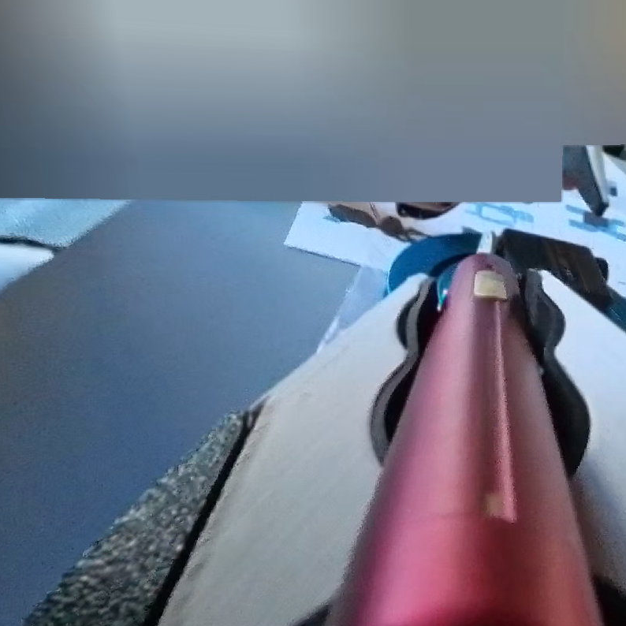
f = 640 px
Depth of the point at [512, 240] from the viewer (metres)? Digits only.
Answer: 0.237
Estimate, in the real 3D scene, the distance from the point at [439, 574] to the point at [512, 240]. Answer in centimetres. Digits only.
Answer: 20.9
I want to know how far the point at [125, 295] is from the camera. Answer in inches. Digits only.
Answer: 13.3
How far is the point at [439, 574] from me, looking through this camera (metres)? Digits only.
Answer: 0.047
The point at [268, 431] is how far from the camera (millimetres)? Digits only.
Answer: 94
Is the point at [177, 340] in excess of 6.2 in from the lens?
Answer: Yes.
